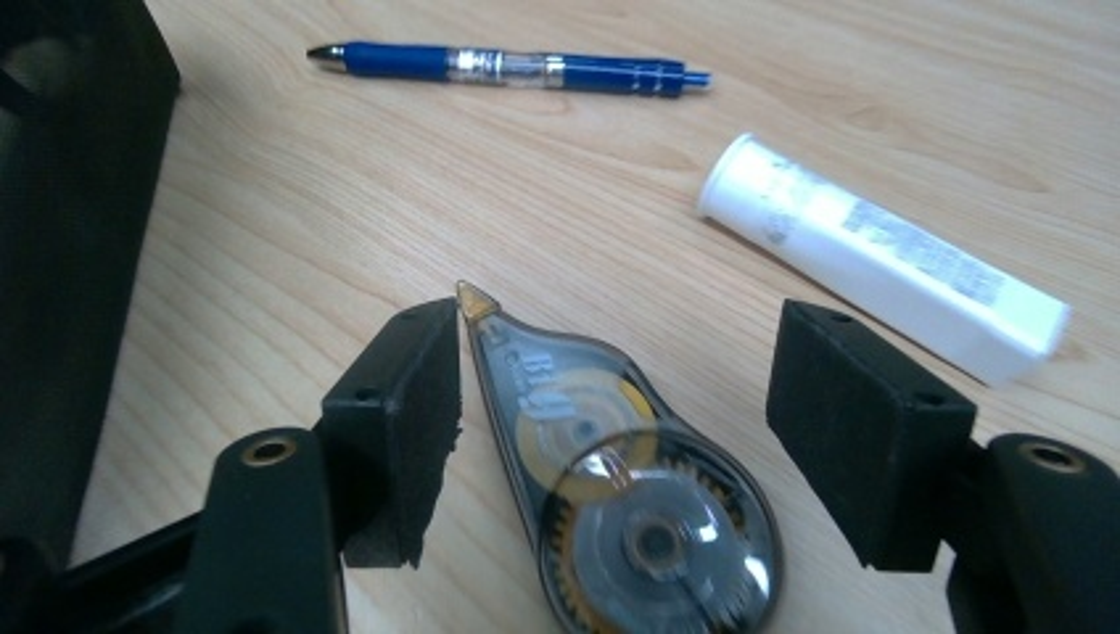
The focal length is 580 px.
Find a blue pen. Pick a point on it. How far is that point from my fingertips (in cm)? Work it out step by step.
Where the fingertips would meet: at (604, 360), depth ≈ 11.2 cm
Blue pen: at (508, 67), depth ≈ 20.6 cm
Ahead = object depth − fingertip depth = 20.6 − 11.2 = 9.4 cm
Right of the fingertips ≈ -2.7 cm
Down from the fingertips ≈ -9.9 cm
Distance = √(ahead² + right² + down²) = √(9.4² + (-2.7)² + (-9.9)²) = 13.9 cm
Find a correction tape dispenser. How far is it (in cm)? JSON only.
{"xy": [622, 490], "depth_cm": 11.8}
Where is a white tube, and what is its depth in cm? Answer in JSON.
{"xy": [883, 257], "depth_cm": 14.3}
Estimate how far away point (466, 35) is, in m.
0.23
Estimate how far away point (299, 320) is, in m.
0.16
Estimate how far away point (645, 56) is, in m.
0.22
